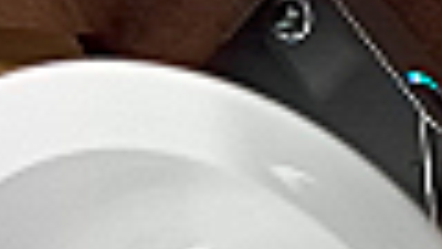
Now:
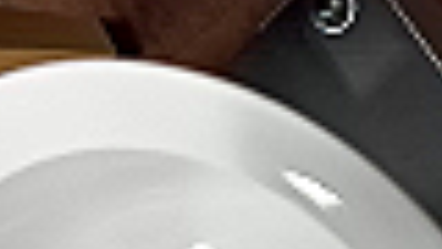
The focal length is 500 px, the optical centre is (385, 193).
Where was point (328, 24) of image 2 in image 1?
[287, 34]
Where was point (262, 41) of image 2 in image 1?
[228, 51]
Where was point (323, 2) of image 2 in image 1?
[281, 13]
